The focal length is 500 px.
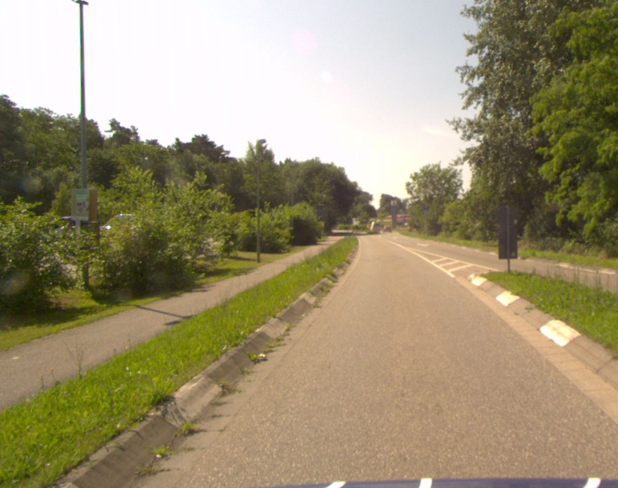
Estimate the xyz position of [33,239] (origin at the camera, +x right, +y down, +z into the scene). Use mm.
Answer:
(-5650, -110, 12550)

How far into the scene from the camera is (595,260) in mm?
18676

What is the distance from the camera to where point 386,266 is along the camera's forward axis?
1953 centimetres

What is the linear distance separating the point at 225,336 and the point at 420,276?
8.84 m

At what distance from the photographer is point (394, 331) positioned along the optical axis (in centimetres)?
773

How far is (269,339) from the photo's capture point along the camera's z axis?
7443mm

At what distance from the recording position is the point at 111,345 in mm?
8863

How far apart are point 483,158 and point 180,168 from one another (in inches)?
2497

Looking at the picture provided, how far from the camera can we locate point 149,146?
87188 millimetres

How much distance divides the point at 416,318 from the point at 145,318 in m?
5.82

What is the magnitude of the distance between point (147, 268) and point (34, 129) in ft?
282

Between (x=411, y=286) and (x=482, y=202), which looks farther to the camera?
(x=482, y=202)

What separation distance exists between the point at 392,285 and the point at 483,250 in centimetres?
1627

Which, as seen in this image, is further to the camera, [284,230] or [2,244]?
[284,230]

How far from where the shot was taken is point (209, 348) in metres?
6.90

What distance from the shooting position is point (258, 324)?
8.22m

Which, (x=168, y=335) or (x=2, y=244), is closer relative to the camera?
(x=168, y=335)

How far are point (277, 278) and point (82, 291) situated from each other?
17.2 ft

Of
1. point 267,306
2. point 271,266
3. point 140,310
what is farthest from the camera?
point 271,266

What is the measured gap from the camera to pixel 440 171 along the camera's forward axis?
6450 cm

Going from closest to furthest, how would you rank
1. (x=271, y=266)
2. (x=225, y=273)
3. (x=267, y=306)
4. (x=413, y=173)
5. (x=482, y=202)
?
(x=267, y=306) < (x=225, y=273) < (x=271, y=266) < (x=482, y=202) < (x=413, y=173)

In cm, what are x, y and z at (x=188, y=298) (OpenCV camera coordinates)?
(-288, 142, 1421)

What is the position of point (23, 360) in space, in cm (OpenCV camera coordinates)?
(-387, 166, 839)
